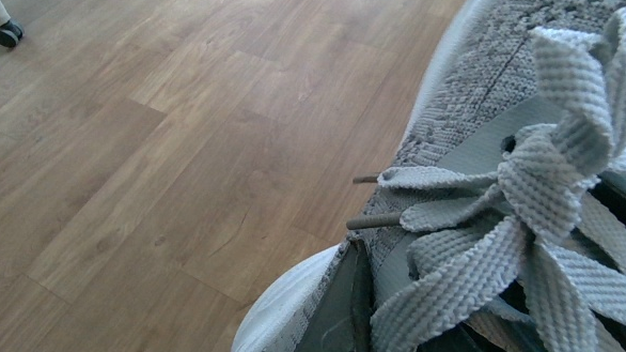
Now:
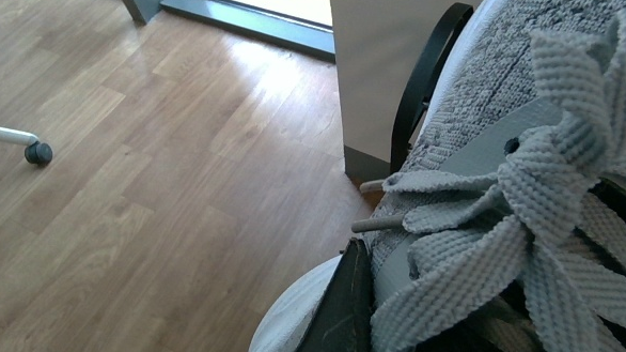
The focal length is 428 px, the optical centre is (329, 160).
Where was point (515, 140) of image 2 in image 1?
on the gripper
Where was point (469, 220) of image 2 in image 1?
on the gripper
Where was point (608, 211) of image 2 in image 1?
on the gripper
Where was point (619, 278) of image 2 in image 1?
on the gripper
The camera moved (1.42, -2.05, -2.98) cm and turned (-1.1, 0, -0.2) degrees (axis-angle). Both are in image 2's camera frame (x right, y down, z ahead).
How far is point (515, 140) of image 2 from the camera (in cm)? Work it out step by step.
Match in image 1: it moves with the camera, so can't triangulate
Depth ≈ 8.1 cm
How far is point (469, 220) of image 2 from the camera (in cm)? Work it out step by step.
Match in image 1: it moves with the camera, so can't triangulate
Depth ≈ 7.5 cm
